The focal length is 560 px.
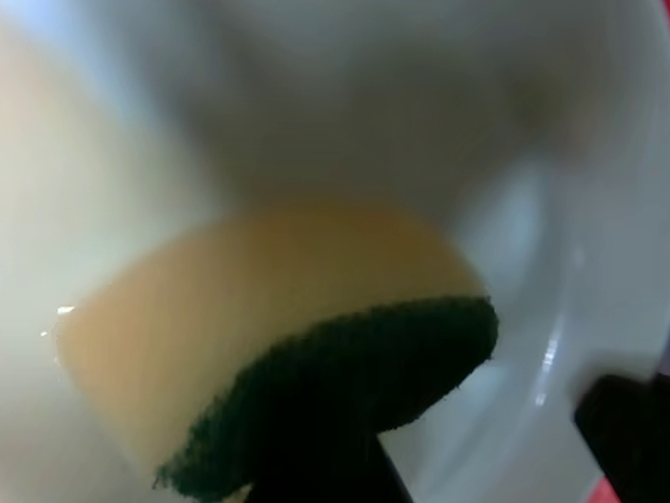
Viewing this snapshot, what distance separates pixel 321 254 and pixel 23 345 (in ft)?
0.143

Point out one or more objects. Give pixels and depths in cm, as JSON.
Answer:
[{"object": "sponge", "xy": [295, 341], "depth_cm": 8.4}]

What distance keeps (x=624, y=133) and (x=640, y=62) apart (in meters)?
0.011

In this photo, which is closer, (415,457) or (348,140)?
(348,140)

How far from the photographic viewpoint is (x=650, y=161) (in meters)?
0.092

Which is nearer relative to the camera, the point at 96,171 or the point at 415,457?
the point at 96,171

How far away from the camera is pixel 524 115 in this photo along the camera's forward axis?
0.087 metres

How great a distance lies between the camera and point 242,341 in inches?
3.27

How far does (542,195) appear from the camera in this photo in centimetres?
9.4

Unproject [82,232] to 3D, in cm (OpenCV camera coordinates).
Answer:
(-3.4, -0.2, 7.3)

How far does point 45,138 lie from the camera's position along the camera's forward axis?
0.066m

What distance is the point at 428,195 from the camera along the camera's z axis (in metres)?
0.091

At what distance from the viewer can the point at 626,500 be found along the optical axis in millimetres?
112

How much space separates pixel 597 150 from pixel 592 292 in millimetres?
28

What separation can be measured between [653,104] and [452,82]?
0.034 metres

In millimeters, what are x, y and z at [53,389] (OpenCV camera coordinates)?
(-41, 20, 80)

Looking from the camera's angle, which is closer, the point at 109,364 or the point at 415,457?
the point at 109,364

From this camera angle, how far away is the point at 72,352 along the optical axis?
0.079 meters
